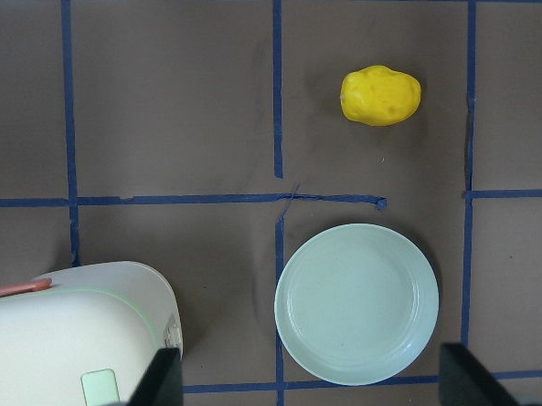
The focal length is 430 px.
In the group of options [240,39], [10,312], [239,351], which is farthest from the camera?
[239,351]

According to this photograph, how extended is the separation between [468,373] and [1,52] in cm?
53.2

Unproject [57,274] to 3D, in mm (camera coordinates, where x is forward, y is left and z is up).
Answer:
(421, 211, -70)

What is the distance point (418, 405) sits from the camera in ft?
1.698

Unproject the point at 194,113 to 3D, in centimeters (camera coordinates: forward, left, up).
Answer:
(47.6, 8.6, 10.0)

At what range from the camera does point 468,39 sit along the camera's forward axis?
48.1 centimetres

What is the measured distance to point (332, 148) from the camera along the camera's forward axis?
48.6 cm

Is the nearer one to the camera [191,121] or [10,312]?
[10,312]

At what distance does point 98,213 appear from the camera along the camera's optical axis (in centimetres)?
48.1

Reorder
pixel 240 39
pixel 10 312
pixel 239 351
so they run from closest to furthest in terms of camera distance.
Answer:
pixel 10 312 → pixel 240 39 → pixel 239 351

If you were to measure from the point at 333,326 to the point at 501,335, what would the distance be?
0.210 meters

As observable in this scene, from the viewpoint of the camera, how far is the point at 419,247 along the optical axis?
0.501 metres

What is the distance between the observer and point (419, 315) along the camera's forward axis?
0.494m

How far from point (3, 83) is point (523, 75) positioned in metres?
0.586

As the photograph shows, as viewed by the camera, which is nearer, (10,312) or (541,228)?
(10,312)

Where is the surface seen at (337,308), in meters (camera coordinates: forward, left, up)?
(0.496, -0.078, -0.124)

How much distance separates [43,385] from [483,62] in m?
0.535

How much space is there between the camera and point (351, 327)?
499 millimetres

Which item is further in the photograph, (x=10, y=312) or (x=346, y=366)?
(x=346, y=366)

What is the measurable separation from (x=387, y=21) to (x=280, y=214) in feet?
0.820

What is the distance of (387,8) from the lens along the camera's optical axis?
474 millimetres

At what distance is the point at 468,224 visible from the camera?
500 mm

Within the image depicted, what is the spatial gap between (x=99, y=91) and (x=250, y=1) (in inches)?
7.65
